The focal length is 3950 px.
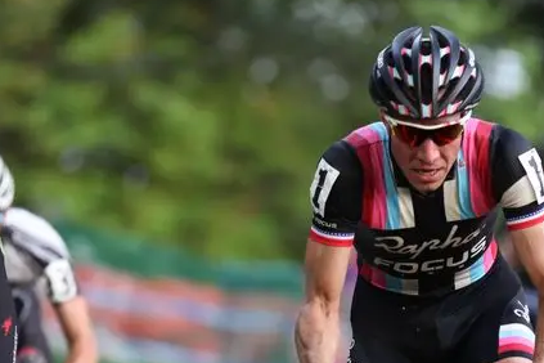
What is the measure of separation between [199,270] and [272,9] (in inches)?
333

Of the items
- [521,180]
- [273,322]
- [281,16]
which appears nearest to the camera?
[521,180]

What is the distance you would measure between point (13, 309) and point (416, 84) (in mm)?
1679

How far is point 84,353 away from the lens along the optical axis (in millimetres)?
19088

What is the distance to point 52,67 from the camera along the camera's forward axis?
79.4 metres

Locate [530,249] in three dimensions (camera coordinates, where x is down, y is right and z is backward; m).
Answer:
(0.23, 0.90, -13.76)

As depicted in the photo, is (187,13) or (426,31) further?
(187,13)

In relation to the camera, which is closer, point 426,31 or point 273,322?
point 426,31

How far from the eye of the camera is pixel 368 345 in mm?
14542

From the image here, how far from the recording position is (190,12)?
59021 mm

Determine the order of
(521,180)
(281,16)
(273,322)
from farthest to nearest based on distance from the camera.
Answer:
(281,16) > (273,322) > (521,180)

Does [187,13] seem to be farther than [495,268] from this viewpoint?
Yes

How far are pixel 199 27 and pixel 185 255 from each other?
222 inches

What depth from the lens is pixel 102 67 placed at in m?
79.5

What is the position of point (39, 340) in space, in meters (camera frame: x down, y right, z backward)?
(0.80, -1.17, -19.81)

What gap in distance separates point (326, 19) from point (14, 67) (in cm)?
994

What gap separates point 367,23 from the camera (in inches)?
2874

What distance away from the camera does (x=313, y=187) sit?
46.6 ft

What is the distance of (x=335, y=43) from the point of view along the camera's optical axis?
71.0m

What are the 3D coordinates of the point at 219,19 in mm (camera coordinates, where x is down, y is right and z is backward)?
(-2341, -765, -57451)

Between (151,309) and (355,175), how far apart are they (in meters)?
45.6

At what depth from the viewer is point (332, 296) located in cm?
1395

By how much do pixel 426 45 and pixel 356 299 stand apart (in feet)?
6.05
